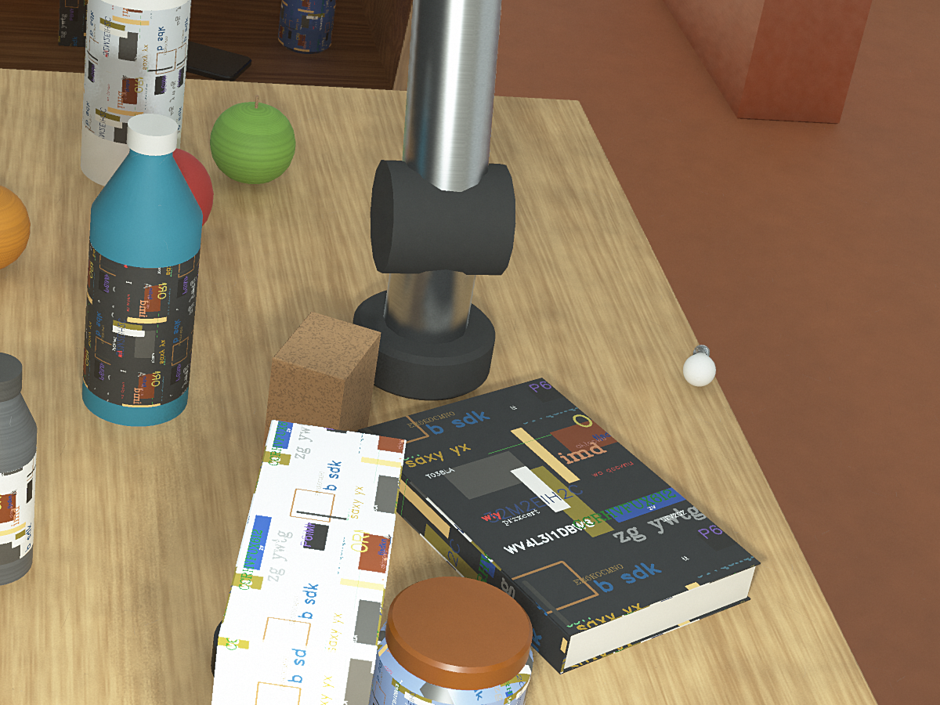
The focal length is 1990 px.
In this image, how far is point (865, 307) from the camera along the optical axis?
337.4 centimetres

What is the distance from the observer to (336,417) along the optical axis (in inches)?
48.39

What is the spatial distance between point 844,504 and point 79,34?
1.270 metres

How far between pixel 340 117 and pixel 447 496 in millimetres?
572

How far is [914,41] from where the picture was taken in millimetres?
4439

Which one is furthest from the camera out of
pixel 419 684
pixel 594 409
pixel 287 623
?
pixel 594 409

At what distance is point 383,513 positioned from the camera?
0.865 metres

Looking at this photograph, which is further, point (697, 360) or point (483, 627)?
point (697, 360)

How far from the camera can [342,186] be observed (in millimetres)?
1592

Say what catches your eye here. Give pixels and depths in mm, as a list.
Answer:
- bottle (142,283): 1218 mm
- bulb (699,367): 1399 mm

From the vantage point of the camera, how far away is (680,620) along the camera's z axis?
1.183 m

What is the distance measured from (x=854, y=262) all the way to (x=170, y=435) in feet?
7.892

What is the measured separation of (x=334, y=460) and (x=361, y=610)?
4.07 inches

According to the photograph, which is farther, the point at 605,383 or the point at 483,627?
the point at 605,383

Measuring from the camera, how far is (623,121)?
386.1cm

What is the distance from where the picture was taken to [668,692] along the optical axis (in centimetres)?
113.3

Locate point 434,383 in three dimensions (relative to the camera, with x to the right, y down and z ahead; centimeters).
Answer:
(-2.4, 2.1, 133.7)

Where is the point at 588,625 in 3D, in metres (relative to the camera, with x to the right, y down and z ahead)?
(0.067, 0.154, 1.127)
